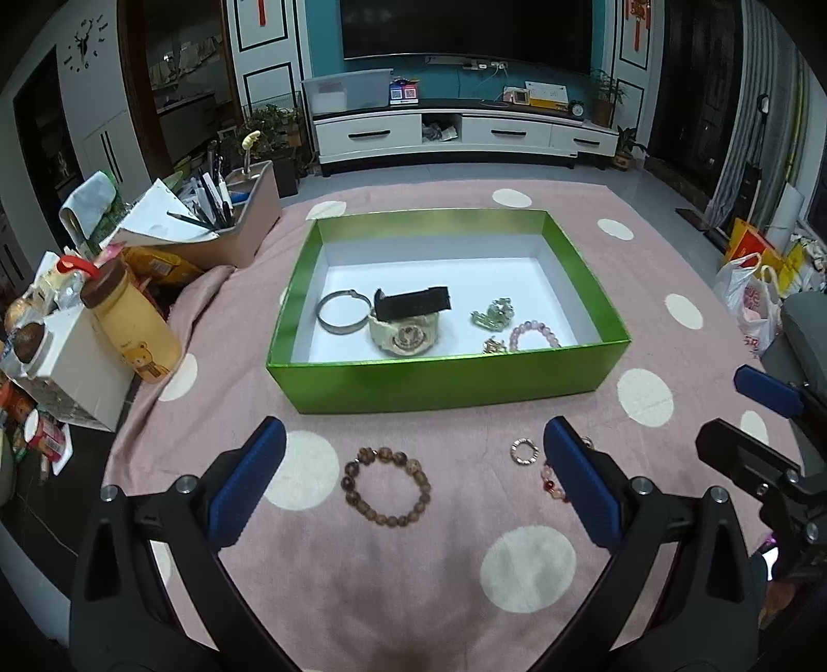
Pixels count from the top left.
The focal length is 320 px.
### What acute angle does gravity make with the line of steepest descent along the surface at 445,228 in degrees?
2 degrees

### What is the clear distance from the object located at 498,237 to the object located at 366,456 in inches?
1.2 inches

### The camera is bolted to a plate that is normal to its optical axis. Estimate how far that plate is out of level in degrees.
39 degrees

